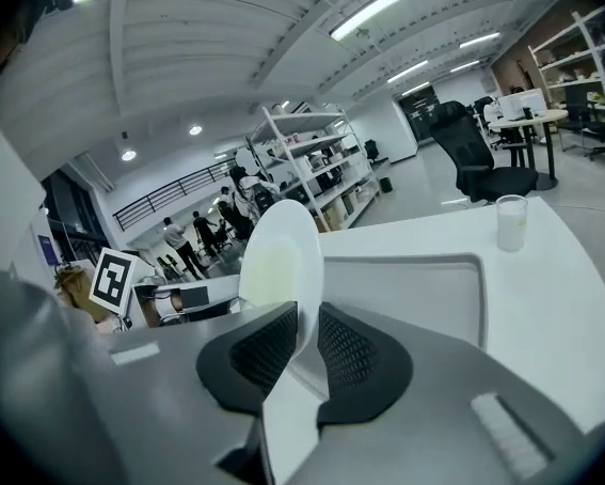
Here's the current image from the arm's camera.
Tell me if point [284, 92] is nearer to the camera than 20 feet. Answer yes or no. yes
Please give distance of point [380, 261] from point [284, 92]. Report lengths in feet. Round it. 11
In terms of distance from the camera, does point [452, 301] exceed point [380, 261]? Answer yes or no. no
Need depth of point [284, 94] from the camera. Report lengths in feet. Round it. 7
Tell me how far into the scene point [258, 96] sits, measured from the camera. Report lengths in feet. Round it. 6
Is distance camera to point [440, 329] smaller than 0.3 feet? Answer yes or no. no
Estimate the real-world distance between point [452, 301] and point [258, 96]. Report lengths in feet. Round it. 10
